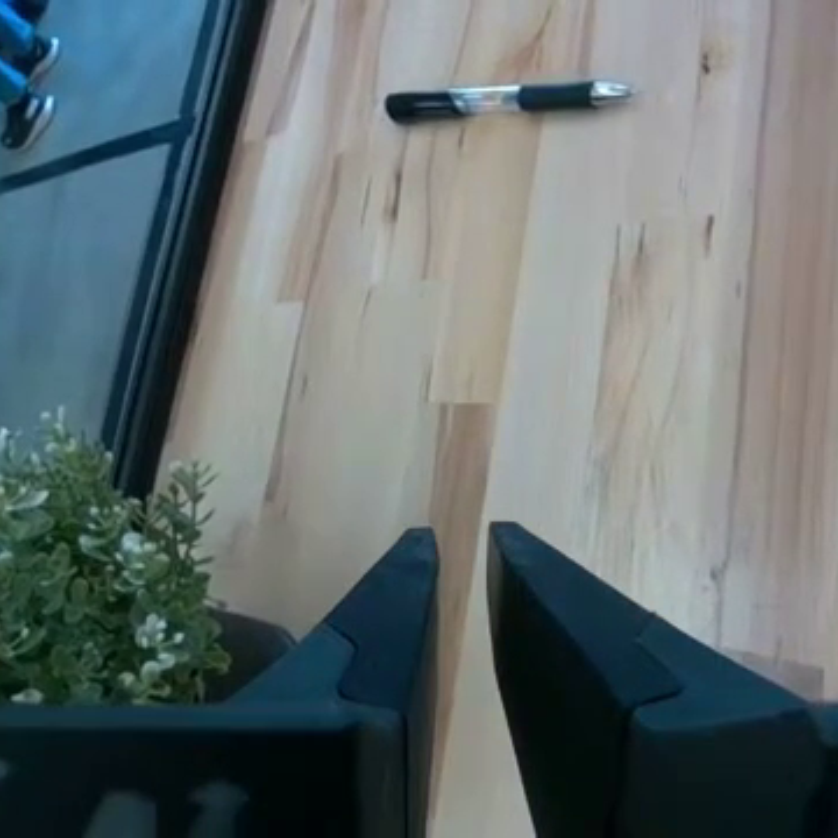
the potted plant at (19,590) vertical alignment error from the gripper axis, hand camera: Down: 6.4 cm.
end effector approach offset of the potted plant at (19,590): 9.4 cm.
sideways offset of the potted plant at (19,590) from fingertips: Left: 11.8 cm.
